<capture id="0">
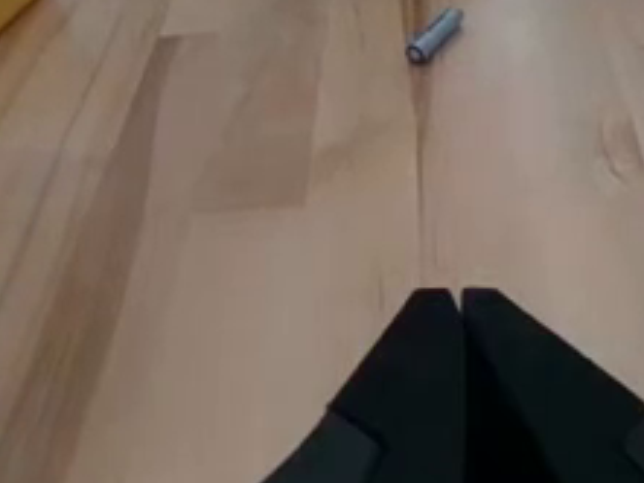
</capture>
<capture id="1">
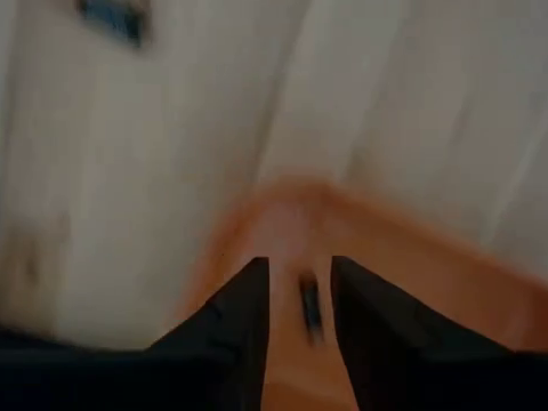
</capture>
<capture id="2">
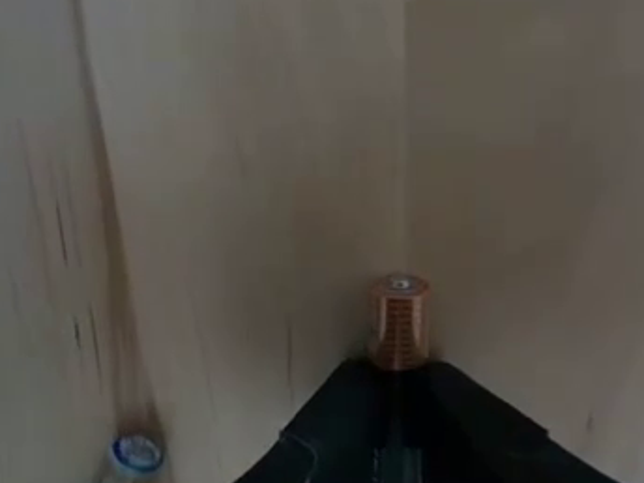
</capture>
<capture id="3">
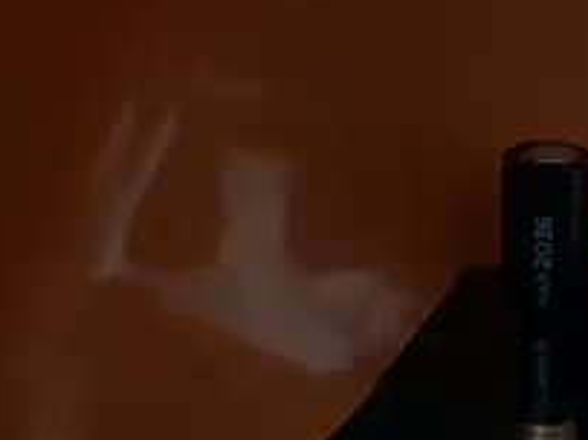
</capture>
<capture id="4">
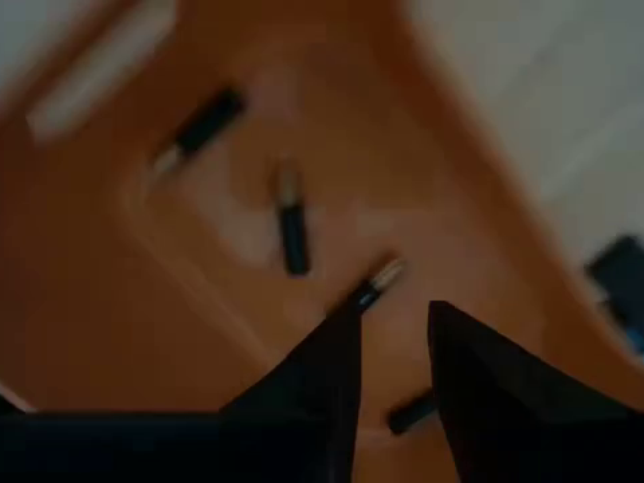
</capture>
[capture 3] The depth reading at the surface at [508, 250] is 9.6 cm.
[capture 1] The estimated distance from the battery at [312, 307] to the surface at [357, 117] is 11.3 cm.
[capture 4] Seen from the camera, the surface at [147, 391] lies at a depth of 15.4 cm.
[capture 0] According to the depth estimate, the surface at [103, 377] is 33.1 cm from the camera.
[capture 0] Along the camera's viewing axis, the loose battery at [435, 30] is 45.6 cm out.
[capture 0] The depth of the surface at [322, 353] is 32.5 cm.
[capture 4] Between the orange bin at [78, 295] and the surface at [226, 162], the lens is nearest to the orange bin at [78, 295].
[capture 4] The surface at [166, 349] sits 17.0 cm from the camera.
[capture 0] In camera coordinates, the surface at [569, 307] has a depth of 32.5 cm.
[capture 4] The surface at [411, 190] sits 17.8 cm from the camera.
